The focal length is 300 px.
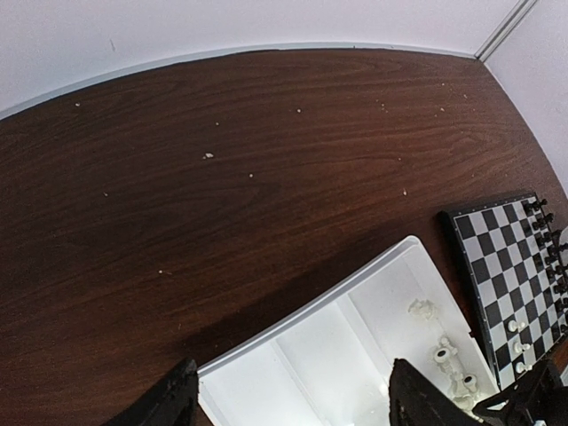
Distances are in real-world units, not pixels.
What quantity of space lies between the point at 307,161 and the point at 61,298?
0.319 meters

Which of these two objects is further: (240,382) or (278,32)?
(278,32)

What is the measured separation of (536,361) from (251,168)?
499 mm

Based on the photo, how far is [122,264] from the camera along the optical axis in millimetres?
265

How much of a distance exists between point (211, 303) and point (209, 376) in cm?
7.1

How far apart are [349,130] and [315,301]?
0.790 feet

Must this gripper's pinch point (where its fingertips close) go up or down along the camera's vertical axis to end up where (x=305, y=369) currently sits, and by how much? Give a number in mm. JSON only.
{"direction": "down", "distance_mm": 92}

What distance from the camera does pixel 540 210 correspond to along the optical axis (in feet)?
1.392

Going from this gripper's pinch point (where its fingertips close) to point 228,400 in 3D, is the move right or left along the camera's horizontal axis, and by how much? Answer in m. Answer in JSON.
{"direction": "left", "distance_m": 0.061}

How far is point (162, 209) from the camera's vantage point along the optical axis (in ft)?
0.967

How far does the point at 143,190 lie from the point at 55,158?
0.137m

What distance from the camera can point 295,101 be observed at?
388 millimetres

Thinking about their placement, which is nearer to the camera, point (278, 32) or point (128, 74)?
point (128, 74)

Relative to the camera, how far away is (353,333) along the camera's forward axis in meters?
0.291

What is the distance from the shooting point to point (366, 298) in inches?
12.11

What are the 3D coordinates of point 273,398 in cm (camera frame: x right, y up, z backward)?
(-1.7, -16.9, -25.2)

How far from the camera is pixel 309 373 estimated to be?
10.53 inches

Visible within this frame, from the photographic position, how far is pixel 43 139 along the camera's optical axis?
28.6 cm

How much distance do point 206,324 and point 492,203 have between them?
0.430 m

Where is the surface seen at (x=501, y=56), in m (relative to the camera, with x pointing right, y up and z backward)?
(0.580, 0.456, -0.597)

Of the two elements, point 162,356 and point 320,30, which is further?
point 320,30

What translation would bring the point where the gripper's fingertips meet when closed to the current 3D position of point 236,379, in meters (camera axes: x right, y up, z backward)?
(-0.053, -0.096, -0.159)

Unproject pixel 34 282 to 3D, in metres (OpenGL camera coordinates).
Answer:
(-0.274, -0.065, -0.231)

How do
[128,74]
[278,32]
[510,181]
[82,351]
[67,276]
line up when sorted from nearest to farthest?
1. [82,351]
2. [67,276]
3. [128,74]
4. [278,32]
5. [510,181]

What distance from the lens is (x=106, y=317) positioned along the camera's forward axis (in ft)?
0.799

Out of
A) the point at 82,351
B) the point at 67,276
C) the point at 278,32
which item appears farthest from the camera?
the point at 278,32

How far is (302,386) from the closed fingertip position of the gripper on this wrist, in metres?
0.200
